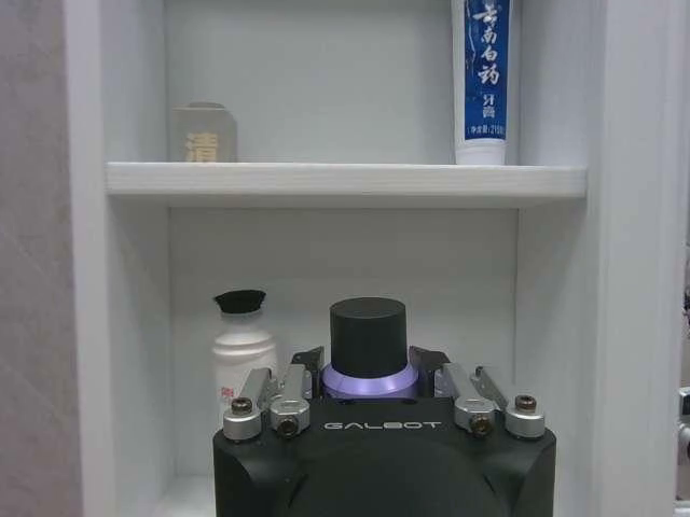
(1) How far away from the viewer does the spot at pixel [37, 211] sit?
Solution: The depth is 32.0 cm.
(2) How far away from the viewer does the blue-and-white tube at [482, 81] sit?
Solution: The depth is 27.6 cm.
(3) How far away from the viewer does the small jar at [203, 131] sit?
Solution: The depth is 25.8 cm.
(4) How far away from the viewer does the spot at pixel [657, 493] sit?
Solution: The depth is 22.8 cm.
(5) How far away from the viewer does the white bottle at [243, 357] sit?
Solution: The depth is 25.7 cm.
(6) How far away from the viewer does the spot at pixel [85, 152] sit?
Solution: The depth is 21.7 cm.
